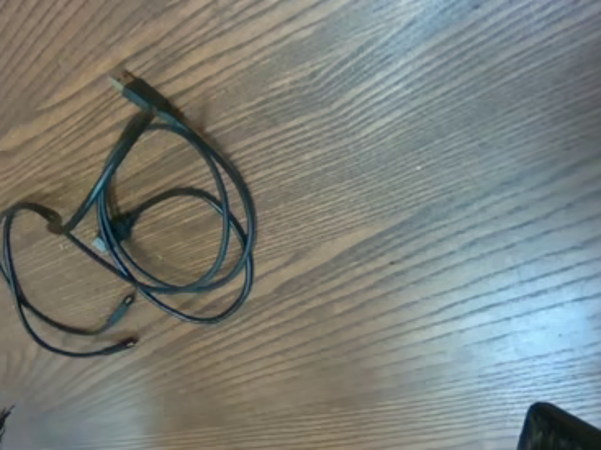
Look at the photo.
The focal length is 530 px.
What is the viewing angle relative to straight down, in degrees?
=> 33
